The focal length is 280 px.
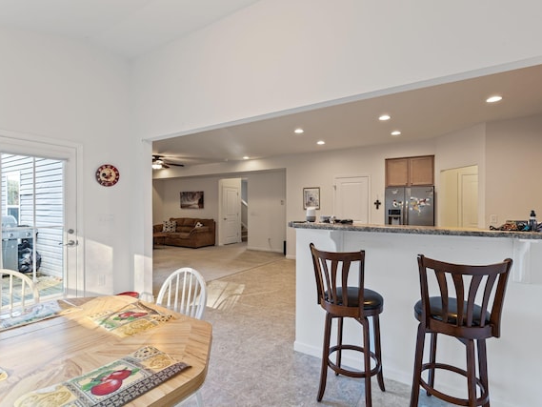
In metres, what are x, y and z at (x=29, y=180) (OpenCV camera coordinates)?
(-2.44, -0.23, 2.98)

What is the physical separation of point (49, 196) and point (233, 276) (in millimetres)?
3118

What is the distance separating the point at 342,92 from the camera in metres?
2.14

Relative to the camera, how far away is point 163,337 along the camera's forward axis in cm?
129

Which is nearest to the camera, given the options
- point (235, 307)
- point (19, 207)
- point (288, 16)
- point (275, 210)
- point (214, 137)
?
point (288, 16)

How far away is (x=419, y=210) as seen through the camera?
5447 millimetres

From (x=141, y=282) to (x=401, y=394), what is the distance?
3.09m

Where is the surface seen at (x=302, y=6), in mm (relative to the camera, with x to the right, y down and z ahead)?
(260, -1606, 2311)

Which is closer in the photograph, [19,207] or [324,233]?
[324,233]

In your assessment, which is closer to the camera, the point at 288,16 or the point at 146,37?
the point at 288,16

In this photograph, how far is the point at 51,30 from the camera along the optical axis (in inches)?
117

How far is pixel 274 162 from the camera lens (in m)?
7.35

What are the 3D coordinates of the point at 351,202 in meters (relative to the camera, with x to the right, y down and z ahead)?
(1.82, -0.02, 6.31)

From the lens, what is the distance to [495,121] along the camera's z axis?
4072 mm

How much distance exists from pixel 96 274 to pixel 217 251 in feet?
15.9

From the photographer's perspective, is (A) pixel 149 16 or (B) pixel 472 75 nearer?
(B) pixel 472 75

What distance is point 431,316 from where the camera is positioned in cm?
155

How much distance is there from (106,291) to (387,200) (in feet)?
16.8

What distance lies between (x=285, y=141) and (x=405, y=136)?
7.41 feet

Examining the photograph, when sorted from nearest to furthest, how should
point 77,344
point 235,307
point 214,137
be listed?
point 77,344
point 235,307
point 214,137

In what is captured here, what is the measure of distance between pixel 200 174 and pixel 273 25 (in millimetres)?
6661

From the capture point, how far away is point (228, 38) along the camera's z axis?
9.16 ft

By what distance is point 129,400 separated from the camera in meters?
0.88
